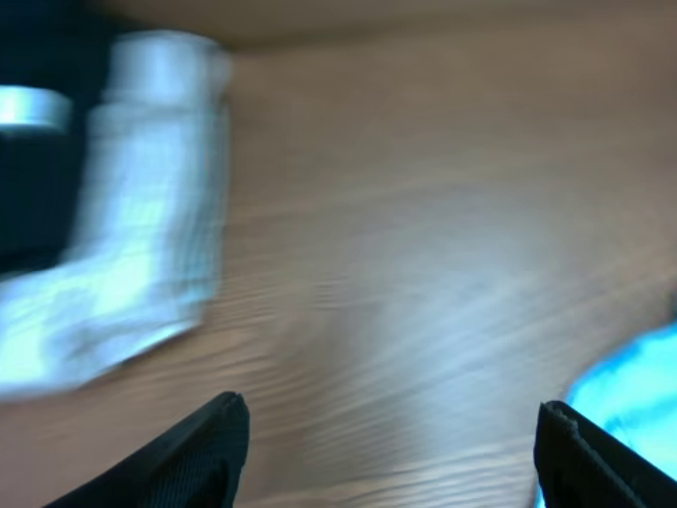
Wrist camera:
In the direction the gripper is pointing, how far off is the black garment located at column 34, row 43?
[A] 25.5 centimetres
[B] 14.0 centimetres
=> A
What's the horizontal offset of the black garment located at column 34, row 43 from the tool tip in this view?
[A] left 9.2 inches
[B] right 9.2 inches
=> A
